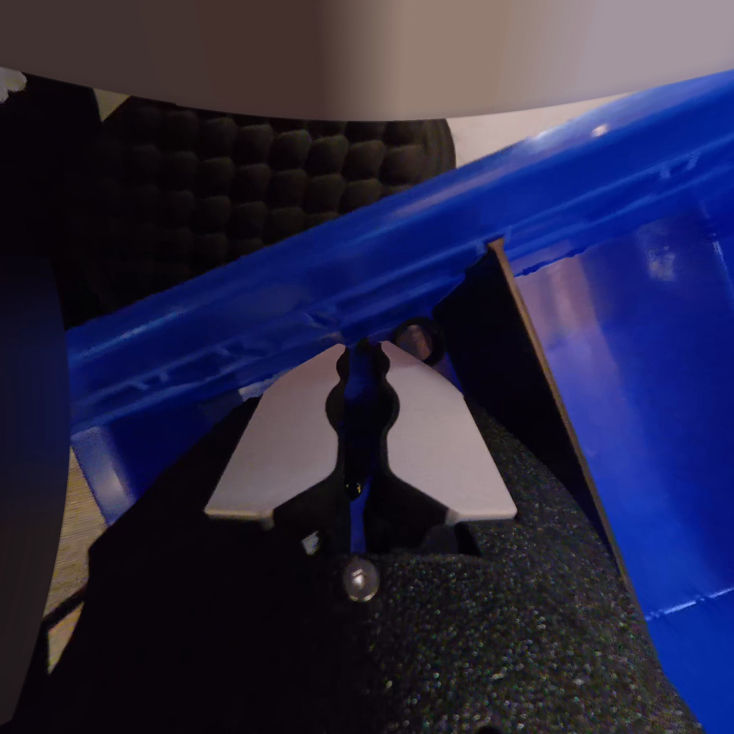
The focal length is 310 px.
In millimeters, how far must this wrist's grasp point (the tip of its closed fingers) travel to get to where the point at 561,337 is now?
96

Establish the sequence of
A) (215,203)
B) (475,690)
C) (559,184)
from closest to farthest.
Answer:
(475,690)
(559,184)
(215,203)

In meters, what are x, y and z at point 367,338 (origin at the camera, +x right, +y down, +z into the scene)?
(0.000, -0.014, 0.150)

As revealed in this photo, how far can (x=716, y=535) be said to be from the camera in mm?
152

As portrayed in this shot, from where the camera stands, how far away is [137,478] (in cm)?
11.3

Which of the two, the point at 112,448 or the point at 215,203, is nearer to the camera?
the point at 112,448

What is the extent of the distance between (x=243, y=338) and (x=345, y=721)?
71 millimetres

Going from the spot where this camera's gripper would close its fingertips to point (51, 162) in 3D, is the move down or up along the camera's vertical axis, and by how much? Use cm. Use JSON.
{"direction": "up", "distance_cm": 7.9}

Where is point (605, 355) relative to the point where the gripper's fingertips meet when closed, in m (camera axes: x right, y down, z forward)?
(0.117, 0.003, 0.005)

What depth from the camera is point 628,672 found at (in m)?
0.044

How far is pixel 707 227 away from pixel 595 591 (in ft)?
0.600

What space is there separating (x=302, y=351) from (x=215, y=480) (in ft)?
0.213

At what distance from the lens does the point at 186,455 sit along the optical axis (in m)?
0.076

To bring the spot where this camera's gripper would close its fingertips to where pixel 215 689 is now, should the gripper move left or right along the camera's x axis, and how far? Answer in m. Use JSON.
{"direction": "left", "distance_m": 0.018}

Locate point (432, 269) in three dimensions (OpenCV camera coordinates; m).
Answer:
(0.018, -0.026, 0.082)

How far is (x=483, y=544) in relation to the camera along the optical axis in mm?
59

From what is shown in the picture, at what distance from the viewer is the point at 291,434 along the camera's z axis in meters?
0.082

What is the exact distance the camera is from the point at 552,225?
0.086 metres

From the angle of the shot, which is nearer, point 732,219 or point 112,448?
point 112,448

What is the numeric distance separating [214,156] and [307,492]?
14.1 centimetres

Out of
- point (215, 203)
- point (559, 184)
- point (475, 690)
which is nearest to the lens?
point (475, 690)

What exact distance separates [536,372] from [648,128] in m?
0.050

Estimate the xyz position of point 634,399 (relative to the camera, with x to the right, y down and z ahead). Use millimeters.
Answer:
(130, 16, 150)

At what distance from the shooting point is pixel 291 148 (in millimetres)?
129

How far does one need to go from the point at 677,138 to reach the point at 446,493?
8.5 centimetres

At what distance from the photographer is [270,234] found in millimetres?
132

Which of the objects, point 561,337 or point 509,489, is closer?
point 509,489
